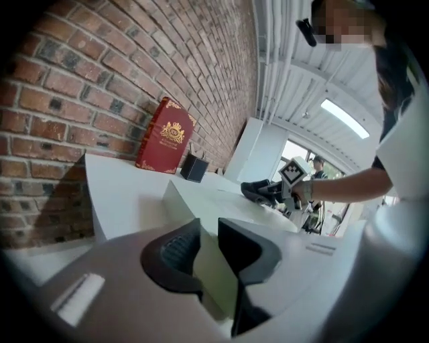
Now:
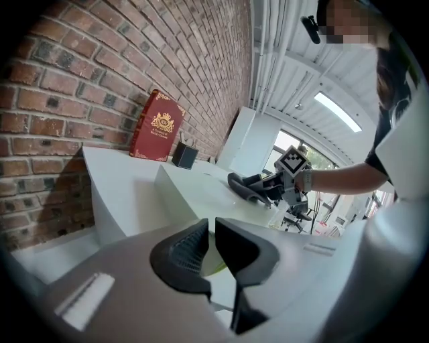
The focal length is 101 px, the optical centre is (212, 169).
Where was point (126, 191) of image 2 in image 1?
[129, 211]
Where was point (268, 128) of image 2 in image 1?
[275, 138]
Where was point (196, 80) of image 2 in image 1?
[206, 89]
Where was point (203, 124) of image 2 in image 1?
[212, 135]
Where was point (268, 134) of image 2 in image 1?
[275, 144]
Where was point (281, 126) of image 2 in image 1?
[289, 136]
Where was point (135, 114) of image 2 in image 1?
[143, 122]
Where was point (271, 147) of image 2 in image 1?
[278, 157]
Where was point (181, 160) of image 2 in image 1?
[190, 173]
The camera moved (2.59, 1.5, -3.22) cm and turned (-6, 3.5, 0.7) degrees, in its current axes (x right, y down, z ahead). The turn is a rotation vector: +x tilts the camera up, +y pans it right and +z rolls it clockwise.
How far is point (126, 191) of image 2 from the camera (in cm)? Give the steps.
In image 1: (129, 211)
Lens distortion: too large to triangulate
Depth ≈ 16.9 cm
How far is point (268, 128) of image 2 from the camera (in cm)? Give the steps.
In image 1: (275, 138)
Lens distortion: too large to triangulate
Depth ≈ 288.7 cm
